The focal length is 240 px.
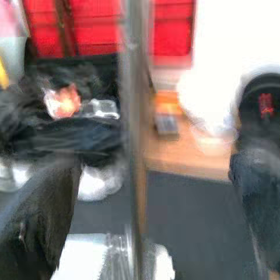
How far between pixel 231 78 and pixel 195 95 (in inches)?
5.91

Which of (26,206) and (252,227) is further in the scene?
(252,227)

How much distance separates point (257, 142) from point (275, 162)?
2.641 feet

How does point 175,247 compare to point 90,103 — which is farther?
point 90,103

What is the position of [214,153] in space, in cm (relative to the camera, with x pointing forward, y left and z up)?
(82.2, -25.2, -4.7)

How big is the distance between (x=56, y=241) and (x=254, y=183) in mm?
71

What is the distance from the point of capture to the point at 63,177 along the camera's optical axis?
0.085 m

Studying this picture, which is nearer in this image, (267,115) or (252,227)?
(252,227)

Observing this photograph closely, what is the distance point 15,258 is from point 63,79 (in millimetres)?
907

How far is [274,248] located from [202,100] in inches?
37.51

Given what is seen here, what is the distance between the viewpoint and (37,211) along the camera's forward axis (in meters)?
0.067

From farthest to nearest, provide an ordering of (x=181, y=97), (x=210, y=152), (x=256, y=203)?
1. (x=181, y=97)
2. (x=210, y=152)
3. (x=256, y=203)

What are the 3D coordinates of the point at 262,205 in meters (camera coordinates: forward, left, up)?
(0.082, -0.041, -0.022)

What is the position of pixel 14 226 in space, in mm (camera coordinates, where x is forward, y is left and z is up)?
(60, 32, -22)

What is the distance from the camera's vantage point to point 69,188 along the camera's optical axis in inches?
3.55

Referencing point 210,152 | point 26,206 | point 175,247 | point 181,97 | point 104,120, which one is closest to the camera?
point 26,206

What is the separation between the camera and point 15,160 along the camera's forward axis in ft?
2.198

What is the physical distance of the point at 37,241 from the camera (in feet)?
0.219

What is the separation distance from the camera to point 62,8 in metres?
1.066

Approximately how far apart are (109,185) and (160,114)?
1.469 feet

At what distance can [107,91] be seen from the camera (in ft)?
2.775

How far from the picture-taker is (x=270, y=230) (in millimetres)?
78

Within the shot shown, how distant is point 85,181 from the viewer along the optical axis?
0.632 metres
